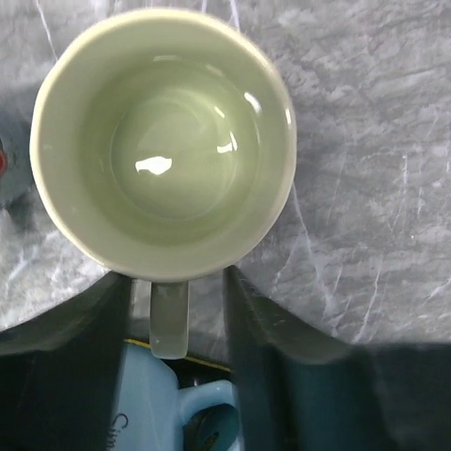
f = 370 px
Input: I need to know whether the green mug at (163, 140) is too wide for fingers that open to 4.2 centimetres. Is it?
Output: Yep.
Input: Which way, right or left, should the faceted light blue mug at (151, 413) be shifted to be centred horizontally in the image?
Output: Right.
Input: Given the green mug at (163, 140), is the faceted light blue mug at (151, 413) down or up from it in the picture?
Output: Down.
